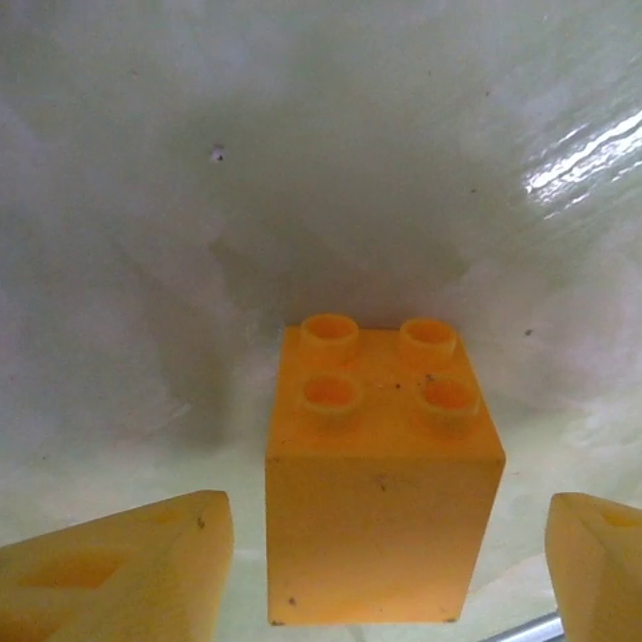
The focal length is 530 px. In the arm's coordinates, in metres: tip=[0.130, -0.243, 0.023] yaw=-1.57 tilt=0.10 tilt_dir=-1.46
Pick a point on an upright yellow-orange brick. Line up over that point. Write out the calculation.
Upright yellow-orange brick: pixel (383, 482)
Where the gripper would land: (388, 484)
Gap right in the image ~ -0.003 m
Gap up in the image ~ 0.020 m
Image right, in the arm's axes = (cos(yaw), sin(yaw)) = (cos(-1.57), sin(-1.57)) = (0.001, -1.000)
Image up, in the arm's axes = (-sin(yaw), cos(yaw)) = (1.000, 0.001)
Move = gap right * image right + gap up * image up = -0.003 * (0.001, -1.000) + 0.020 * (1.000, 0.001) = (0.020, 0.003) m
New position = tip + move = (0.130, -0.243) + (0.020, 0.003) = (0.150, -0.240) m
Distance to move = sqrt(0.020**2 + 0.003**2) = 0.02022 m
Already lined up (within 0.02 m)? 0.02022 >= 0.02, so no
